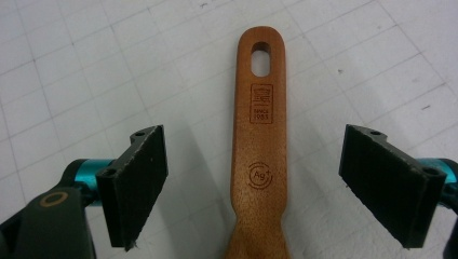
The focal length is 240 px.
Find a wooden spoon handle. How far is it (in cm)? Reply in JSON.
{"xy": [259, 157], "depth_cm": 10.4}
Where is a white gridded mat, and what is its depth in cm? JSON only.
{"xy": [81, 69], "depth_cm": 13.1}
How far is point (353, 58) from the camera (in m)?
0.12
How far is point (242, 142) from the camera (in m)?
0.11
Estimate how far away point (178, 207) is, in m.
0.11
